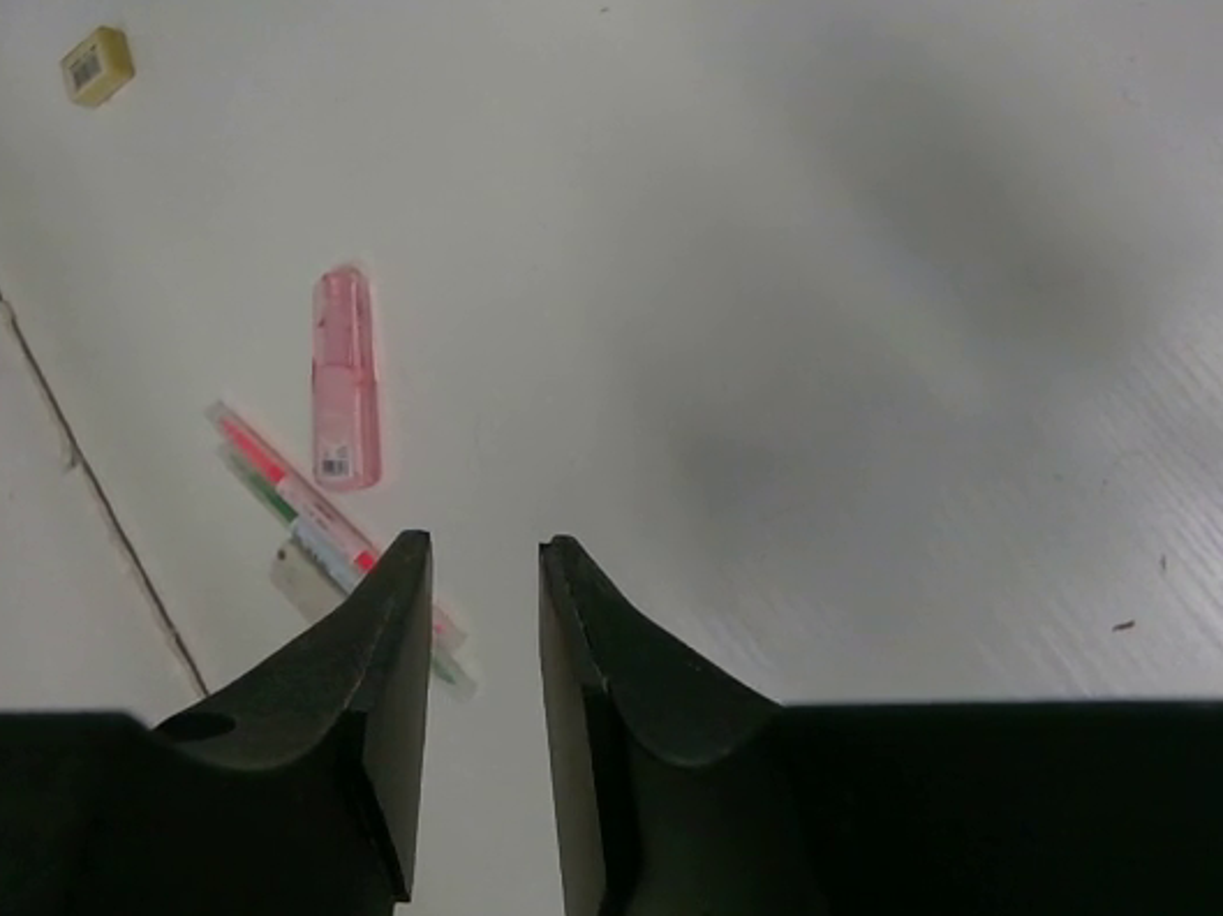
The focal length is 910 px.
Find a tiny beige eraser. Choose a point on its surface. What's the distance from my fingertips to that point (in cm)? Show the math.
Where the fingertips would meet: pixel (482, 555), depth ≈ 14.9 cm
Tiny beige eraser: pixel (100, 65), depth ≈ 40.2 cm
Ahead = object depth − fingertip depth = 40.2 − 14.9 = 25.3 cm
Right of the fingertips ≈ -17.5 cm
Down from the fingertips ≈ -18.1 cm
Straight-line distance = √(ahead² + right² + down²) = √(25.3² + (-17.5)² + (-18.1)²) = 35.7 cm
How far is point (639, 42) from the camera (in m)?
0.286
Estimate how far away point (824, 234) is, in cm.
26.2
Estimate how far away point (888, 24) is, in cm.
24.8
